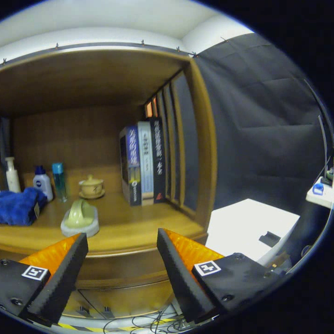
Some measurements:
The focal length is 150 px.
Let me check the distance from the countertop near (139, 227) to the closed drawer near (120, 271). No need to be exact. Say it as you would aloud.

four inches

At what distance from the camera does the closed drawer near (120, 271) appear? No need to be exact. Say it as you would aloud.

eight inches

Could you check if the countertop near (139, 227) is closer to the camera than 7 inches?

nope

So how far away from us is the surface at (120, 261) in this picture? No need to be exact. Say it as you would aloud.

seven inches

